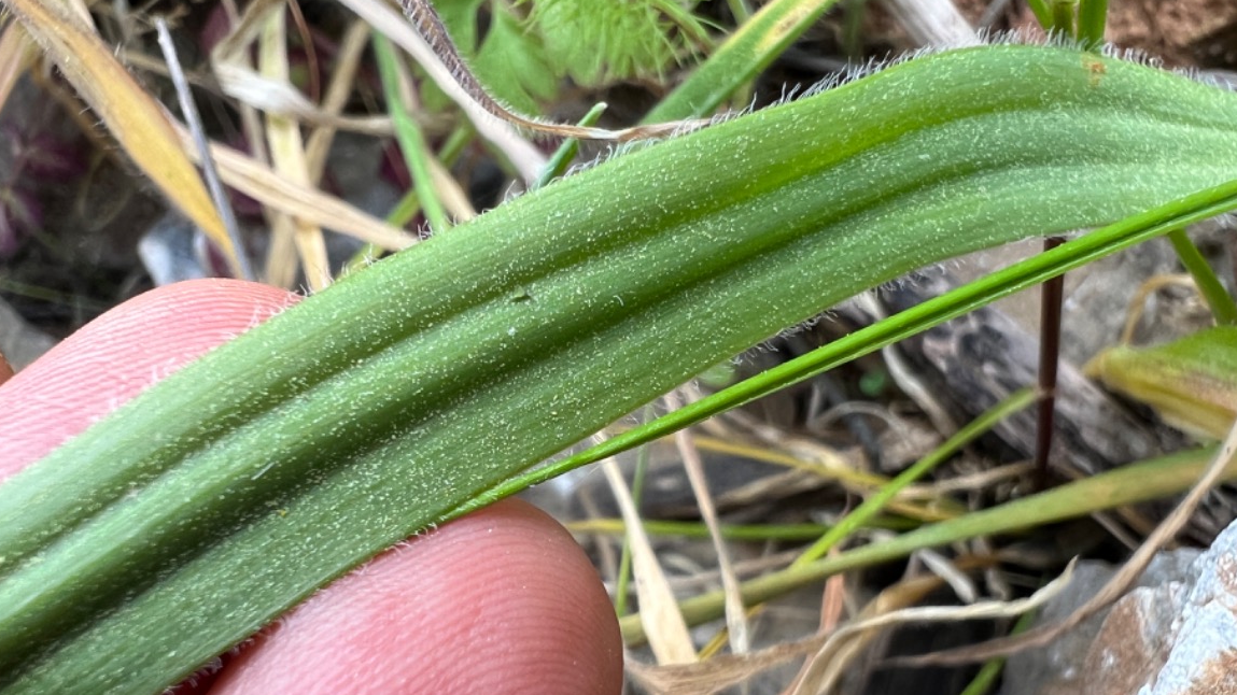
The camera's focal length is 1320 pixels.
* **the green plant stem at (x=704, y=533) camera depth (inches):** 3.5
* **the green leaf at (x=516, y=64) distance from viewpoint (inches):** 3.3
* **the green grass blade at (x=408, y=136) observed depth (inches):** 3.6
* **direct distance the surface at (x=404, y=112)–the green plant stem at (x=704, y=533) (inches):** 1.4
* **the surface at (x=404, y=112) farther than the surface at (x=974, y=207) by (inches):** 1.3
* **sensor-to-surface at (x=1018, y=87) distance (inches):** 2.5
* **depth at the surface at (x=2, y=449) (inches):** 2.5
